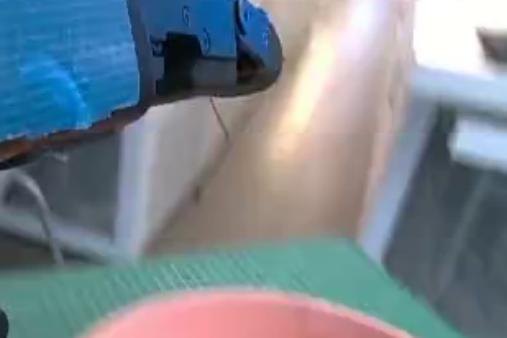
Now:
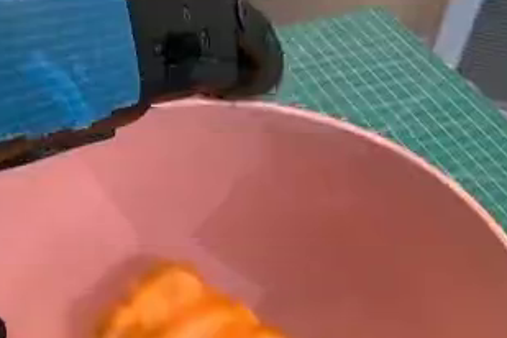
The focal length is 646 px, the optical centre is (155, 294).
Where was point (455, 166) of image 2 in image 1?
out of view
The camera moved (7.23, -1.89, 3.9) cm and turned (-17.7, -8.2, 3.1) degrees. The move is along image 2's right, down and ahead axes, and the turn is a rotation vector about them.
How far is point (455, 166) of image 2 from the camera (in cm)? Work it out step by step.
In image 1: out of view, so can't triangulate
Depth ≈ 38.6 cm
